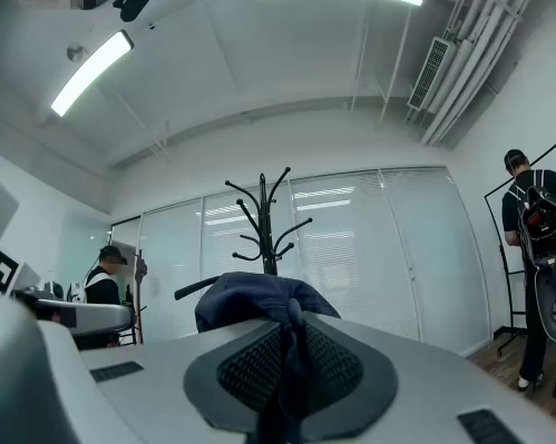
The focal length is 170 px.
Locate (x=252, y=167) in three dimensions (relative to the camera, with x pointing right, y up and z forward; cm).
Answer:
(-31.4, 66.0, 201.0)

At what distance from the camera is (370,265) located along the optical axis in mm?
1400

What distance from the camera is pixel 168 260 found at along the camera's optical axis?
1.795 m

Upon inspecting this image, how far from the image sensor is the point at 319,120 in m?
2.077

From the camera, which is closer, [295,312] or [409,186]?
[295,312]

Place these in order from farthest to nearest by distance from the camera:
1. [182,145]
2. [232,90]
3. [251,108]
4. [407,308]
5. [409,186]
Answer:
[182,145], [251,108], [232,90], [409,186], [407,308]

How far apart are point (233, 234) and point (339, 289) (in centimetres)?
118.9

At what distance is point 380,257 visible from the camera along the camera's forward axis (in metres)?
1.402

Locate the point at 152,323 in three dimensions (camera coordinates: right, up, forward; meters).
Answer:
(-1.526, -1.154, 1.573)

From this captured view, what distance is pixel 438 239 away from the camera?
1.309 meters

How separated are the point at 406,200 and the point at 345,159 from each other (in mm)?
819

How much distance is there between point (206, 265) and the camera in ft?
5.519

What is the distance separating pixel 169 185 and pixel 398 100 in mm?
3424

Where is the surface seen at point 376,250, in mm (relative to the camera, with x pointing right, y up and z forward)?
(935, -269, 1432)

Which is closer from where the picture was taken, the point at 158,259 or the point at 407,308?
the point at 407,308

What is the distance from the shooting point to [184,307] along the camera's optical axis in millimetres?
1568

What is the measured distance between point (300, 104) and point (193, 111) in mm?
1423

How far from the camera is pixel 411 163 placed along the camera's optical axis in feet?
5.325

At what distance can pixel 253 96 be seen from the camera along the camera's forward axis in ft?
6.095

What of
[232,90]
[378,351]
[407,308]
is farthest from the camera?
[232,90]

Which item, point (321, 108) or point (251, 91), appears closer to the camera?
point (251, 91)

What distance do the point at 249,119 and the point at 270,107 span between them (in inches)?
13.82

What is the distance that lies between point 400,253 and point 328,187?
1008 mm
